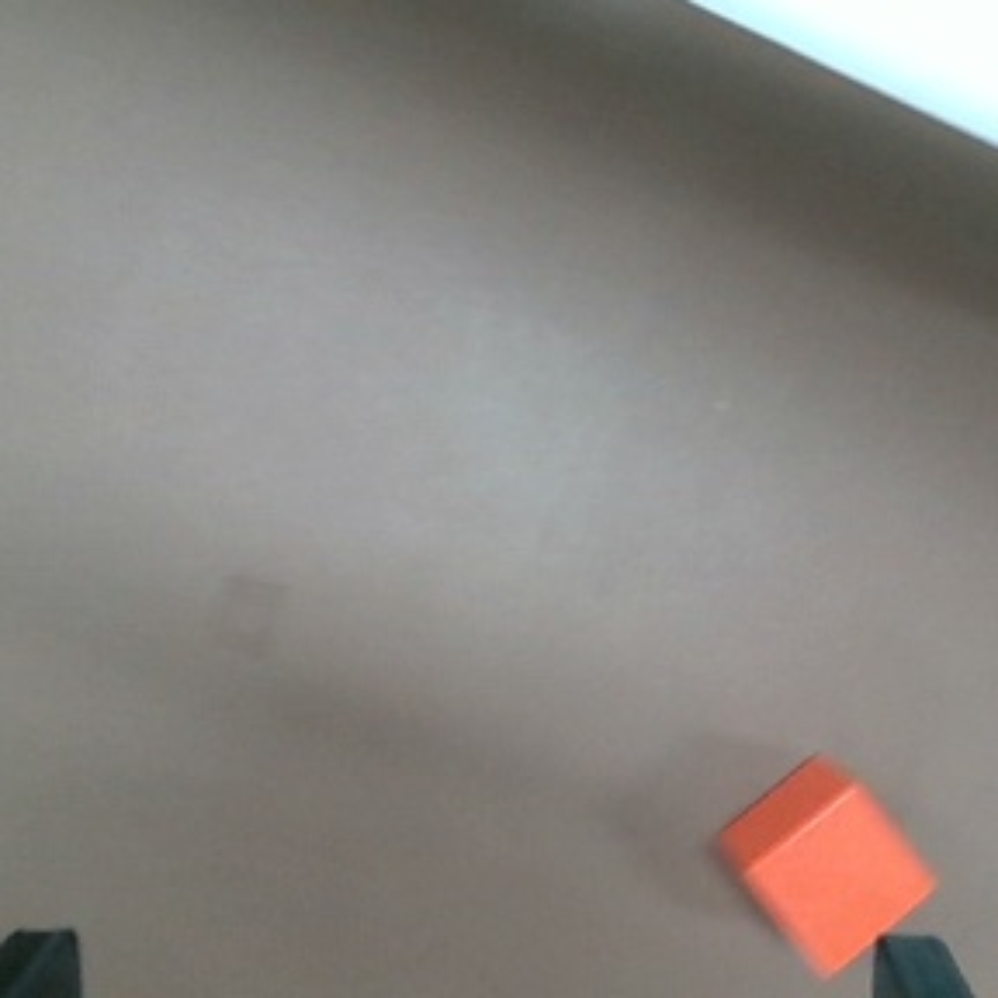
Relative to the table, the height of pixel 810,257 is 0.000 meters.
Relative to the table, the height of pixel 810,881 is 0.048 meters.
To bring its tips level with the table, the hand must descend 0.343 meters.
